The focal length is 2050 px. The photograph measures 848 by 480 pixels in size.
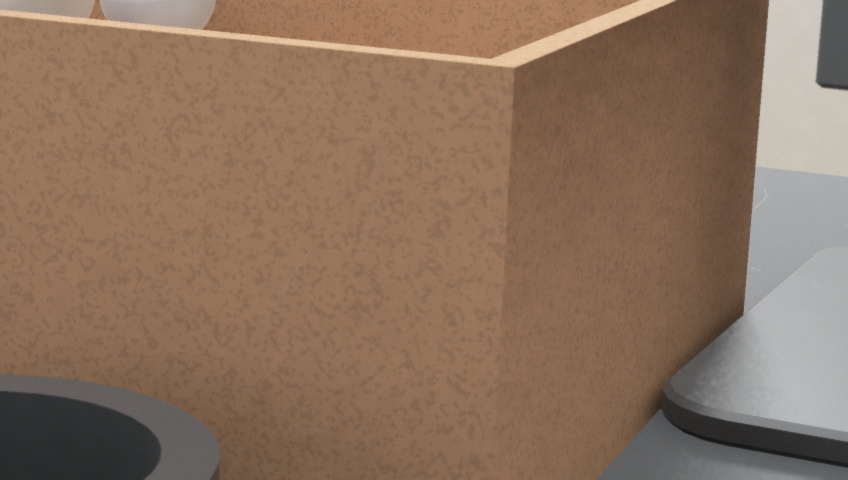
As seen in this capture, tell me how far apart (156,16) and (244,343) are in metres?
0.244

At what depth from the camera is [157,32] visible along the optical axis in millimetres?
456

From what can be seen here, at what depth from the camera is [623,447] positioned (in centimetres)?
55.7

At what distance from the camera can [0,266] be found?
484mm

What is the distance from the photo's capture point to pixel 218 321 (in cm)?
46.6

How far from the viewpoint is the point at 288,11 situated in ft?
2.365

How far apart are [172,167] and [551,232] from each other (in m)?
0.087

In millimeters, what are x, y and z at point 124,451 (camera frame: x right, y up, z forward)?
(-62, -44, 425)

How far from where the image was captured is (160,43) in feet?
1.497

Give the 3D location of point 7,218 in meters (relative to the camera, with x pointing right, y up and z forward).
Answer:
(-0.098, 0.005, 0.481)

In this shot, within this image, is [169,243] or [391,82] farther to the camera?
[169,243]

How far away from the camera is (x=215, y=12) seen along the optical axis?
73.1 cm

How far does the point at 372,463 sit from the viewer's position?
45.9 cm

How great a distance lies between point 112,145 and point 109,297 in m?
0.036

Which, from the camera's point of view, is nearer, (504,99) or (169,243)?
(504,99)

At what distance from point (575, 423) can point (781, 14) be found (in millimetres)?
3423

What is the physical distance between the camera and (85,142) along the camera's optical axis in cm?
46.9

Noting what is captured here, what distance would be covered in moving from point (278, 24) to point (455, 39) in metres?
0.067

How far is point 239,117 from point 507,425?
0.090 meters

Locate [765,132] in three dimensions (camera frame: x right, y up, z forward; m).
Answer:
(0.648, 0.204, 3.897)
